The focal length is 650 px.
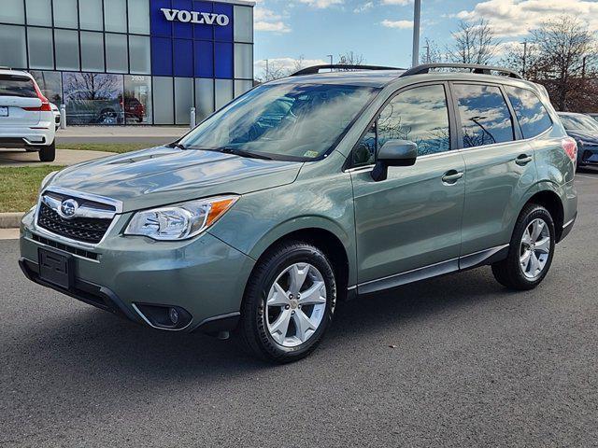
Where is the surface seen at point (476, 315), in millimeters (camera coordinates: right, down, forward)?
(1402, 725, 5137)

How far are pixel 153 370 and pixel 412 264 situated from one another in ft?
6.33

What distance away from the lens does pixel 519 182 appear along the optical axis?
538 centimetres

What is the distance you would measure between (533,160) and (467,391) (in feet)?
8.45

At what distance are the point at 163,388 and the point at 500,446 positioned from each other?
72.0 inches

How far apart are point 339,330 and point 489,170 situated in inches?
68.5

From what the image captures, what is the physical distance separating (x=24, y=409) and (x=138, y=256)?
38.6 inches

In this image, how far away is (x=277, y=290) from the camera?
3.90 meters

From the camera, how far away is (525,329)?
15.8 feet

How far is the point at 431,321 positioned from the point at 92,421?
2669 mm

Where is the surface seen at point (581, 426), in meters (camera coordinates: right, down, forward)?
(1.46, 1.05, 3.37)

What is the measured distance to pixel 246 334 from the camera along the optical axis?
3812 mm

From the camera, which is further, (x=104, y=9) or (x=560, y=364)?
(x=104, y=9)

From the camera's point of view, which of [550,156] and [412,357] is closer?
[412,357]

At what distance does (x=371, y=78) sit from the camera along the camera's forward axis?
4.82 m

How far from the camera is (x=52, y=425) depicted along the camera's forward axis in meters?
3.23

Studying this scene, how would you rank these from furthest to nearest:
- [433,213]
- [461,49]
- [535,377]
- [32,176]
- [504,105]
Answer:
[461,49] > [32,176] > [504,105] > [433,213] > [535,377]

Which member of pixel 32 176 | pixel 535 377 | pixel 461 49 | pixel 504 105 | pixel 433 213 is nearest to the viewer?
pixel 535 377

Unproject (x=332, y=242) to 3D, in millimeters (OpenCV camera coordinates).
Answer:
(213, 117, 4195)

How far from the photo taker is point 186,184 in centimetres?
371

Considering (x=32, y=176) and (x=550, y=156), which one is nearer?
(x=550, y=156)

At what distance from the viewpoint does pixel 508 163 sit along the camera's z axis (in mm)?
5293

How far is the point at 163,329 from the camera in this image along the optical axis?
359 cm
